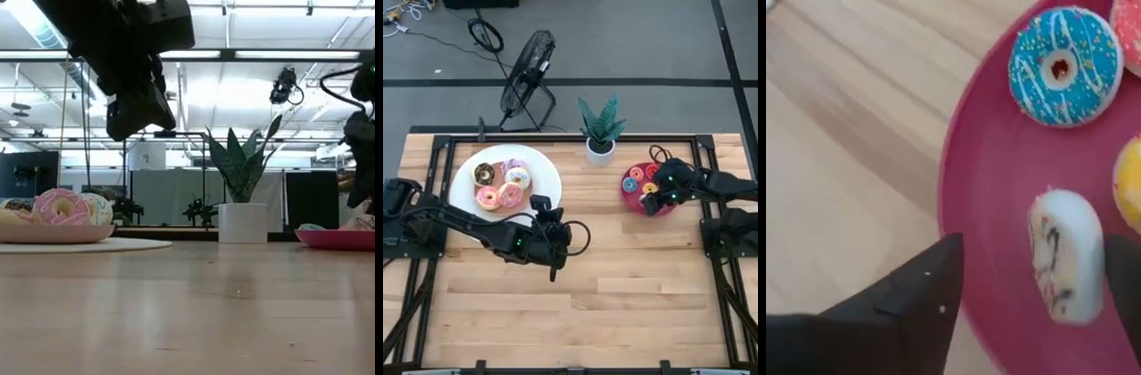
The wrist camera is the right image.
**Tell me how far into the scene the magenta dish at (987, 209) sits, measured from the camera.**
About 16.2 cm

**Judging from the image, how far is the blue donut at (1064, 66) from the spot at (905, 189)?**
About 10.5 cm

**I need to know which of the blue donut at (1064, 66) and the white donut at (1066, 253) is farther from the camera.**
The blue donut

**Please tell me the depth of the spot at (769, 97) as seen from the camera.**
About 25.8 cm

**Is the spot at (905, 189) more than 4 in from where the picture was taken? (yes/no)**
Yes

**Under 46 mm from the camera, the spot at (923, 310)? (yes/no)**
No

